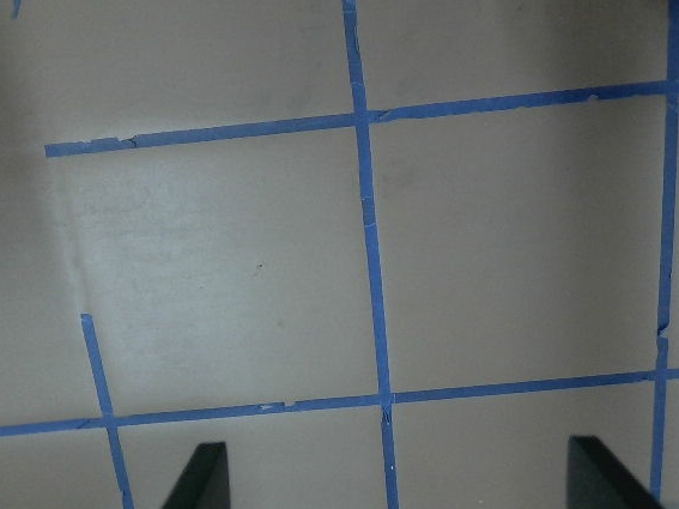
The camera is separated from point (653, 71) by 0.412 m.
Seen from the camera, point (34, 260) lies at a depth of 0.464 m.
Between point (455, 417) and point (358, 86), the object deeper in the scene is point (455, 417).
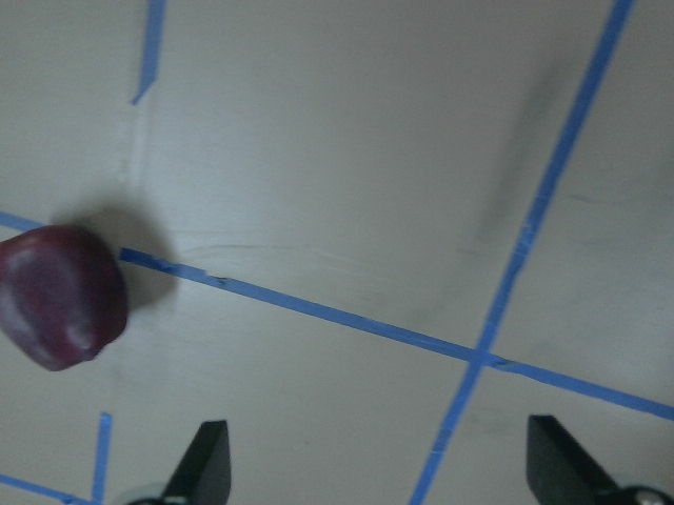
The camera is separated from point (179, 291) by 0.333 m.
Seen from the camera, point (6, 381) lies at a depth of 0.374 m.
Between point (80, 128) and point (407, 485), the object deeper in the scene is point (407, 485).
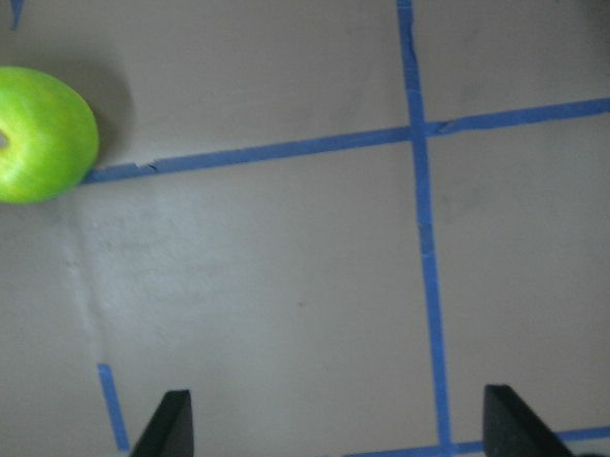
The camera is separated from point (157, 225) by 0.330 m.
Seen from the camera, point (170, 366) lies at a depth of 0.354 m.
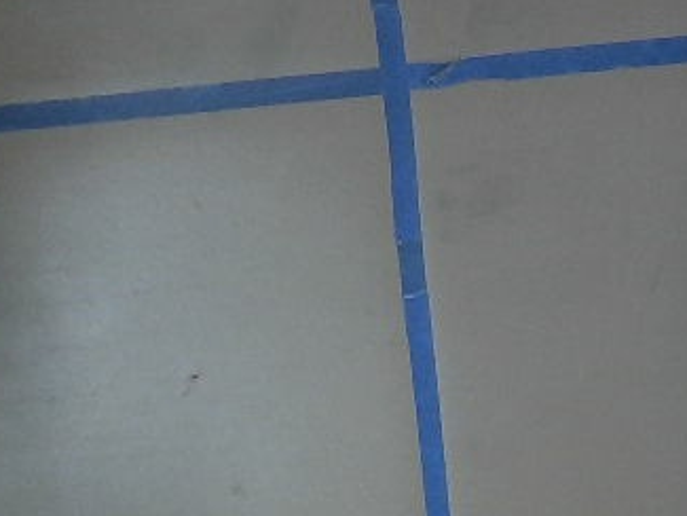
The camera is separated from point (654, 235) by 0.387 m.
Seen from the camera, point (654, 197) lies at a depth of 0.384 m.
